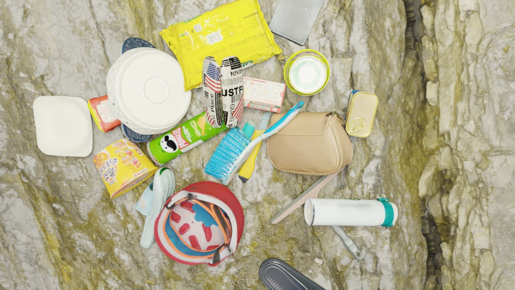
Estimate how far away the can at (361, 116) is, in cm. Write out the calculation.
Edges: (364, 91), (355, 136)
Actual size across the line of sight ~ 10.7 cm
Size in pixels = sqrt((364 - 355)**2 + (136 - 91)**2) = 46 px
Focal length ~ 370 px
Distance = focal length * actual size / size in pixels = 370 * 10.7 / 46 = 86.1 cm
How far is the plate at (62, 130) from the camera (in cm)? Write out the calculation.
Edges: (62, 95), (62, 156)
Actual size across the line of sight ~ 16.2 cm
Size in pixels = 156 - 95 = 61 px
Distance = focal length * actual size / size in pixels = 370 * 16.2 / 61 = 98.3 cm
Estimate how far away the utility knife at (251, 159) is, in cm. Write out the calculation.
Edges: (267, 111), (242, 181)
Actual size across the line of sight ~ 19.0 cm
Size in pixels = sqrt((267 - 242)**2 + (181 - 111)**2) = 74 px
Distance = focal length * actual size / size in pixels = 370 * 19.0 / 74 = 95.0 cm
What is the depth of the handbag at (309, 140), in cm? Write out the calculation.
Edges: (267, 144), (351, 144)
Actual size across the line of sight ~ 19.8 cm
Size in pixels = 351 - 267 = 84 px
Distance = focal length * actual size / size in pixels = 370 * 19.8 / 84 = 87.2 cm
